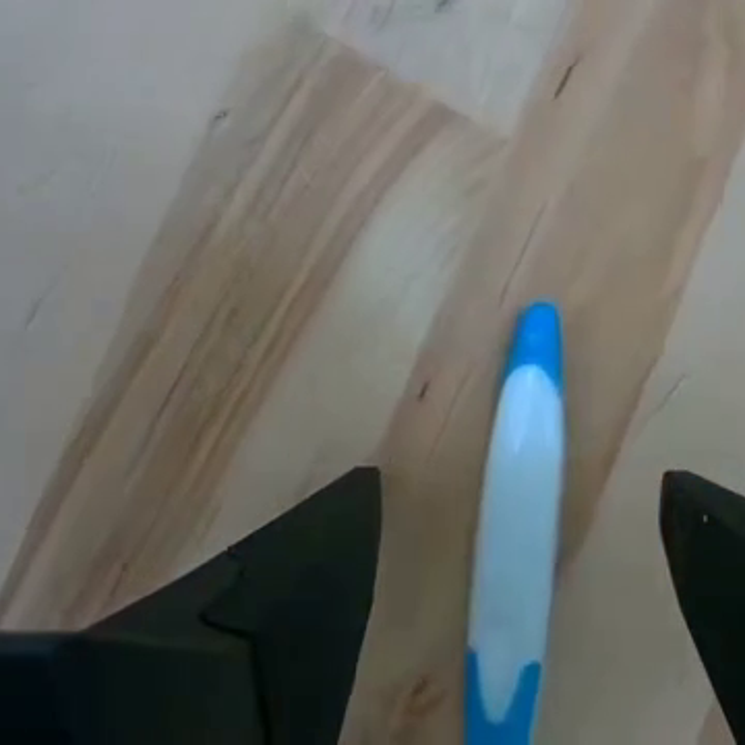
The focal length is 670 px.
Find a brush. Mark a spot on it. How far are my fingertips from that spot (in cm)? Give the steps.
Where the fingertips would meet: pixel (523, 496), depth ≈ 11.0 cm
Brush: pixel (522, 477), depth ≈ 11.5 cm
Forward = object depth - fingertip depth = 11.5 - 11.0 = 0.5 cm
Right of the fingertips ≈ 0.0 cm
Down from the fingertips ≈ -0.2 cm
Distance = sqrt(forward^2 + right^2 + down^2) = sqrt(0.5^2 + 0.0^2 + (-0.2)^2) = 0.5 cm
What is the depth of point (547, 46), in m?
0.115
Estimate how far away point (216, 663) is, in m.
0.052
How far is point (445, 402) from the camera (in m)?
0.115
